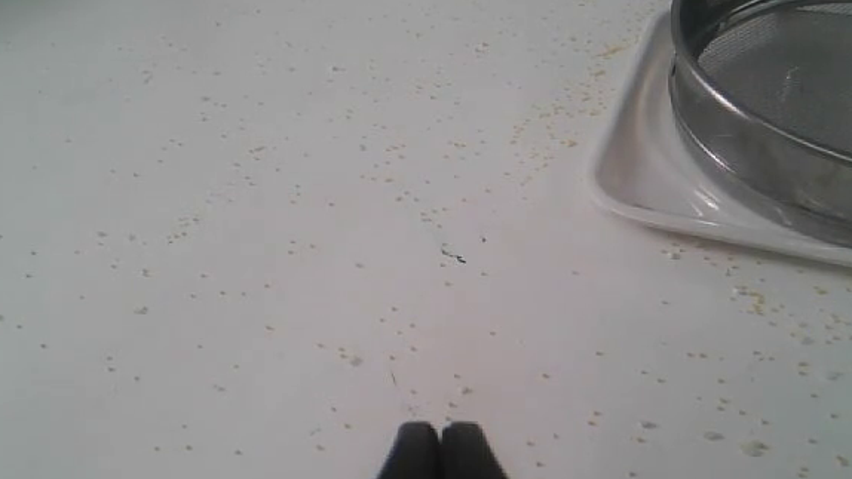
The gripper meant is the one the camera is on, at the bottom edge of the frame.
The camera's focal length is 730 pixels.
Input: What's the image-vertical offset of the sieve located at (757, 123) from the gripper's line in the wrist camera in millimetres? Roughly is fine. Return JSON. Positive means up.
Output: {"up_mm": 28}
Input: what depth is the sieve located at (757, 123) at
Use millimetres. Roughly is fine. Return JSON.
Output: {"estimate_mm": 291}
Input: Determine if the white tray located at (631, 166) is positioned left of the end effector. Return JSON.
Output: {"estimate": false}
